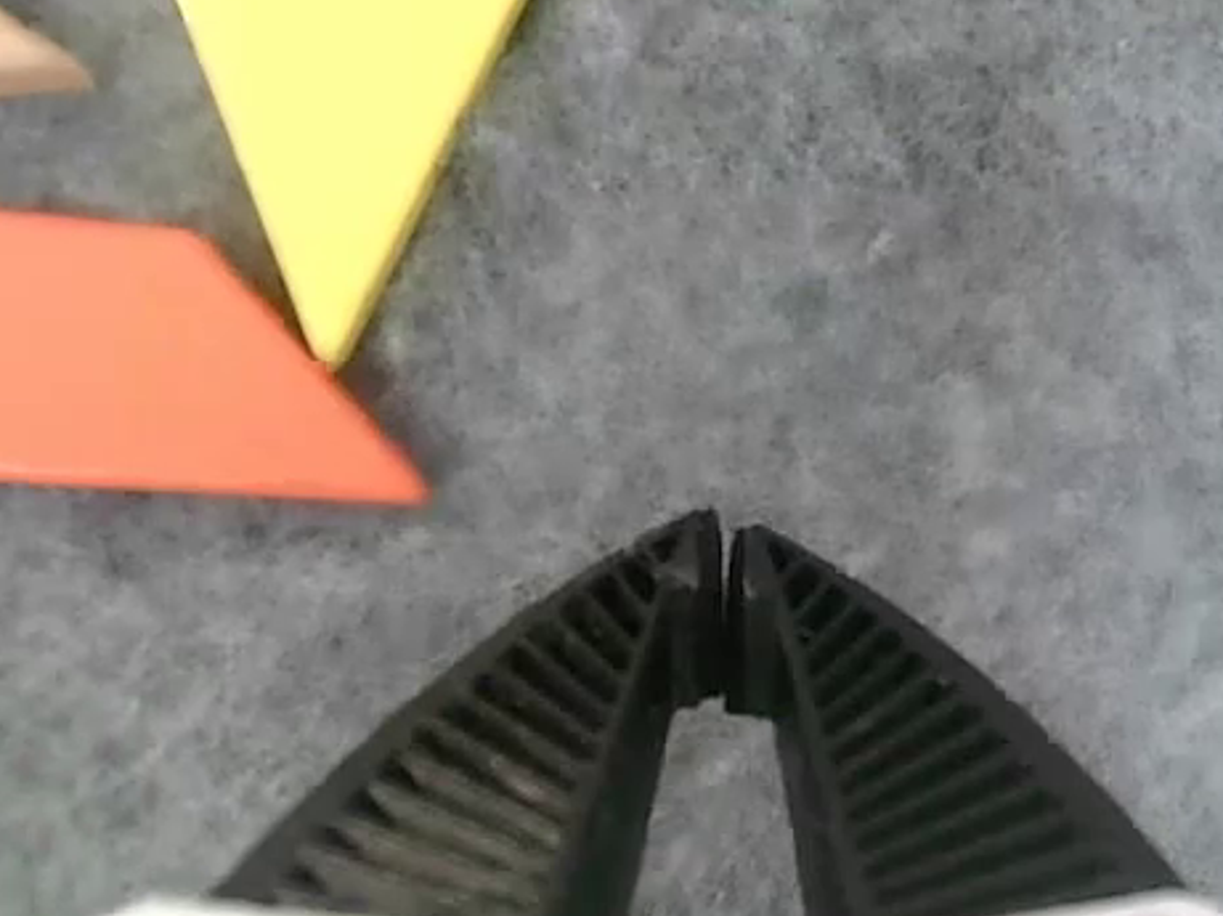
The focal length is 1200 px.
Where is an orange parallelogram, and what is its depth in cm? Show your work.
Pixel: (115, 365)
Edges: (177, 490), (192, 233)
Size in the image = √((192 − 177)² + (490 − 233)²) = 257 px
Physical size ≈ 2.5 cm
Distance = focal length × physical size ÷ size in the image = 1200 × 2.5 ÷ 257 = 11.7 cm
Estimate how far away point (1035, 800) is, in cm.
9.0
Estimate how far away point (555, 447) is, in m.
0.14
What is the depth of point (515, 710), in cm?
9.7
